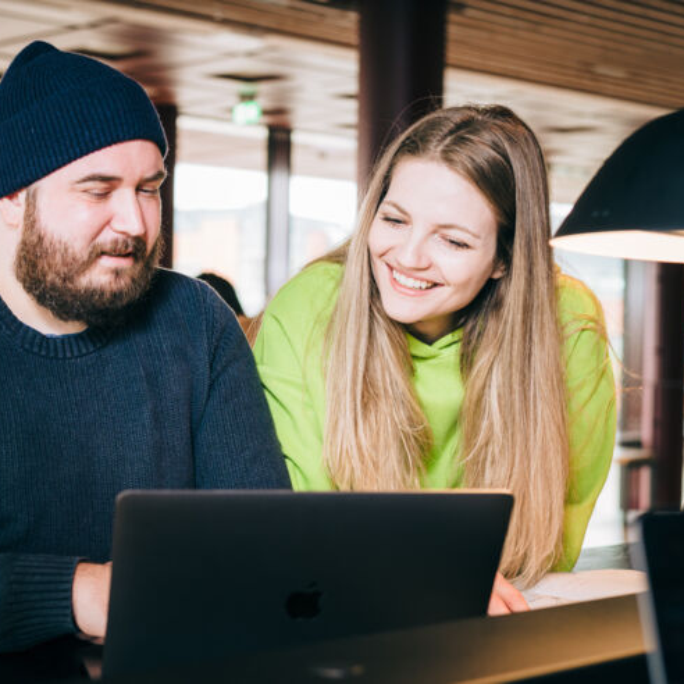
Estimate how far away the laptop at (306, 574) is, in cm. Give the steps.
Endpoints: (110, 585), (492, 585)
Actual span ≈ 33.0 cm
Span in pixels = 492 − 110 = 382 px
Focal length ≈ 1060 px
Depth = focal length × actual span ÷ span in pixels = 1060 × 33.0 ÷ 382 = 91.6 cm
